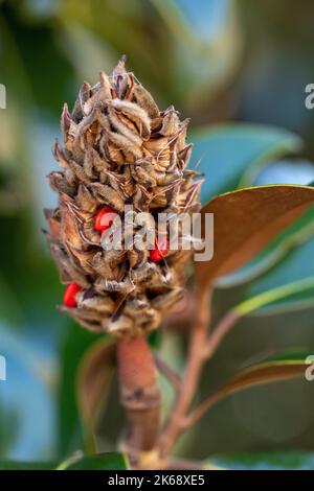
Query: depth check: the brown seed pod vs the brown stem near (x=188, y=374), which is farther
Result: the brown stem
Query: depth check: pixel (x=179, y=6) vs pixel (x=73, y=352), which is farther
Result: pixel (x=179, y=6)
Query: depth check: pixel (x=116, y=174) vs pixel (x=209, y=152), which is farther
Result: pixel (x=209, y=152)
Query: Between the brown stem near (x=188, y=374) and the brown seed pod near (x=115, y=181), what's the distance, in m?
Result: 0.110 metres
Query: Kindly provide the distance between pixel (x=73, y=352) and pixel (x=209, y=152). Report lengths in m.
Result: 0.099 metres
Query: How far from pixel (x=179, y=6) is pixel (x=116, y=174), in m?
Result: 0.224 metres
